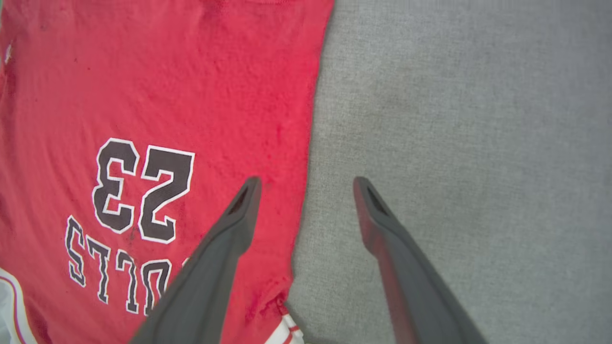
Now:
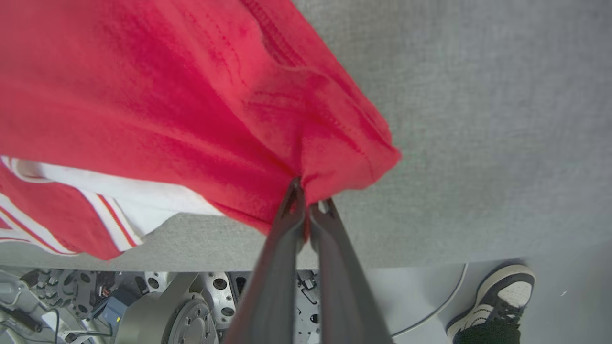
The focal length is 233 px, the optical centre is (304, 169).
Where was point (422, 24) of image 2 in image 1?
out of view
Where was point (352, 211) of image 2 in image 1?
out of view
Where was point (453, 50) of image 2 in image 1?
out of view
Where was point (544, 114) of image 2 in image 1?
out of view
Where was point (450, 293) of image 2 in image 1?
out of view
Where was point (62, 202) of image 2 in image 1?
out of view
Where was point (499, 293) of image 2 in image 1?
out of view
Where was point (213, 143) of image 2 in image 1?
out of view
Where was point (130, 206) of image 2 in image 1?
out of view
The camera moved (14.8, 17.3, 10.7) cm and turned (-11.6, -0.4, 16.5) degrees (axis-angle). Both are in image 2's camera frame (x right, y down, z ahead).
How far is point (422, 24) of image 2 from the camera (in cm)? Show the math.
Same point in image 1: out of view, so can't triangulate
Estimated depth ~ 10.2 cm
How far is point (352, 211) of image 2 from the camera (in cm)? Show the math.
Same point in image 1: out of view, so can't triangulate
Estimated depth ~ 14.5 cm
